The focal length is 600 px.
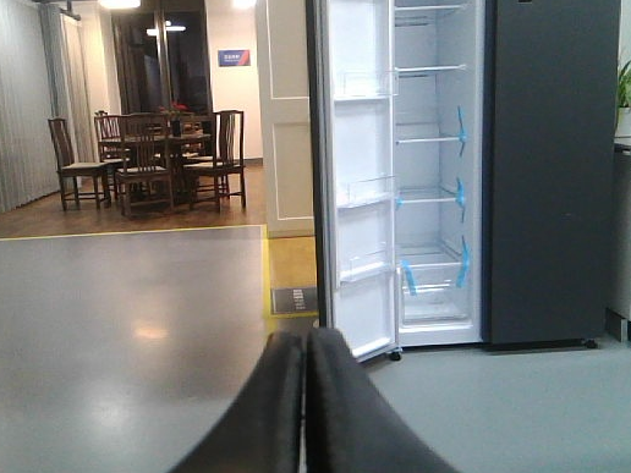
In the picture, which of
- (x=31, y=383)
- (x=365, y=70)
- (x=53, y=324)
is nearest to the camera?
(x=365, y=70)

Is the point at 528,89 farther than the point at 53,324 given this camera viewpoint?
No

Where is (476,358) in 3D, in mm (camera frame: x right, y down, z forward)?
(596, 453, 2277)

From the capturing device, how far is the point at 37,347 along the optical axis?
256.3 centimetres

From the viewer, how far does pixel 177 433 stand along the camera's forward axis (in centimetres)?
183.9

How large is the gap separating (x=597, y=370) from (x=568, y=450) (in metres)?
0.558

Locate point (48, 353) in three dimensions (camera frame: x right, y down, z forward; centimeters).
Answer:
(-109.9, 48.3, 249.1)

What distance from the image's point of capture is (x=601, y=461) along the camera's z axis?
5.370ft

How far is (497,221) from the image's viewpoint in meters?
2.237

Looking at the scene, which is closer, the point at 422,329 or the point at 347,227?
the point at 347,227

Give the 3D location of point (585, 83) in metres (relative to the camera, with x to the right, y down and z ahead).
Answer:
(0.953, -0.542, 2.164)

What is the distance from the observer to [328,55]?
6.312ft

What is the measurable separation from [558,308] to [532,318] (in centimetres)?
10.3

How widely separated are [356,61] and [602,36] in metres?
0.892

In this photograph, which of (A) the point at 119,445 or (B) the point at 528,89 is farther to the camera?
(B) the point at 528,89

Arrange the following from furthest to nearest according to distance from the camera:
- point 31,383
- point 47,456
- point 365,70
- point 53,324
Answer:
1. point 53,324
2. point 31,383
3. point 365,70
4. point 47,456

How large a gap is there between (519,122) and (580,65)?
0.940 ft

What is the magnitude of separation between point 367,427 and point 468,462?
177.2 centimetres

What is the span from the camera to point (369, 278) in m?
2.163

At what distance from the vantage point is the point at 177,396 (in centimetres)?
206.8

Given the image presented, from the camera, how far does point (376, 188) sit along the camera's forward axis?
2094mm

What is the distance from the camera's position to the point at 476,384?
2.097 m

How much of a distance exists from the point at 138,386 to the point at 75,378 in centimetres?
28.4
